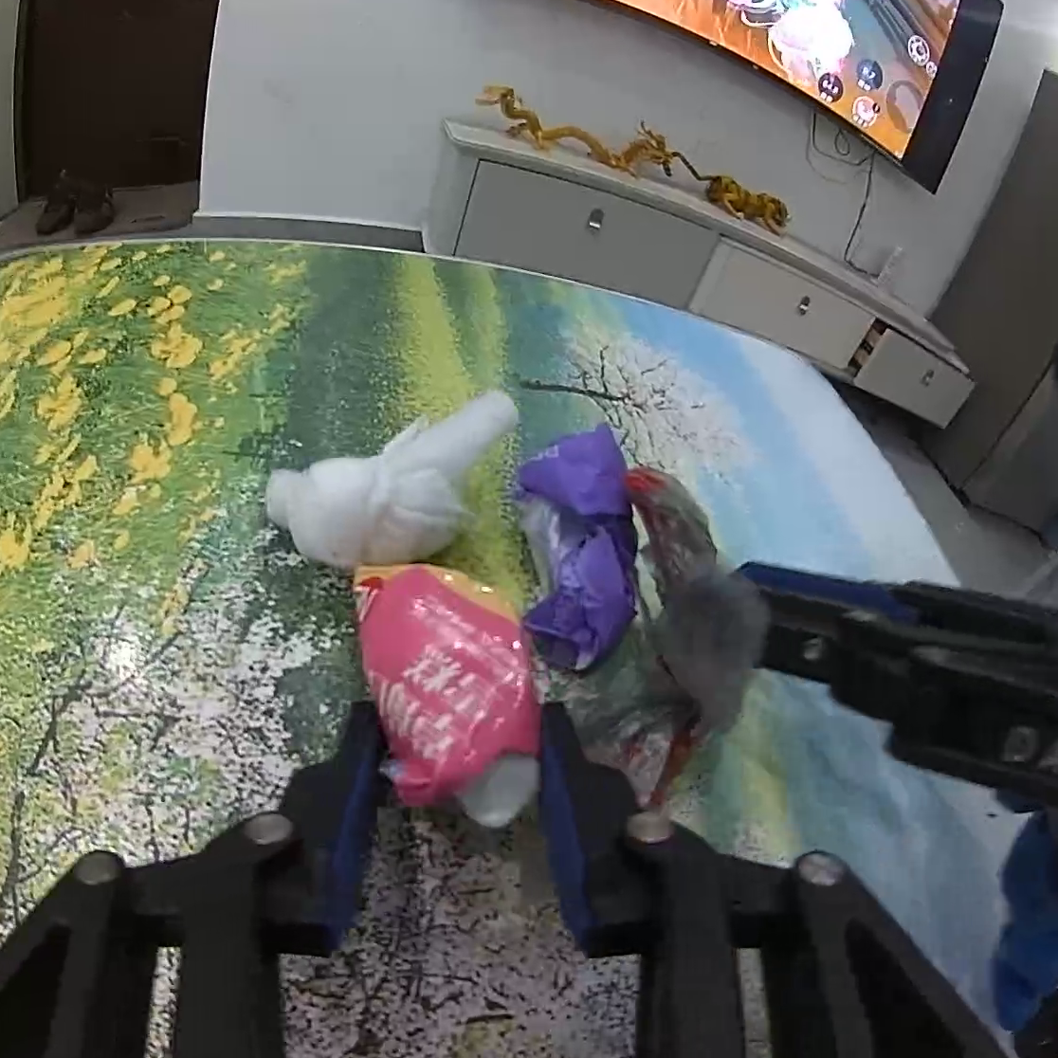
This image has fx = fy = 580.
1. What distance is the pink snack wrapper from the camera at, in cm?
11.2
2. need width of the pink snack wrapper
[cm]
3.2
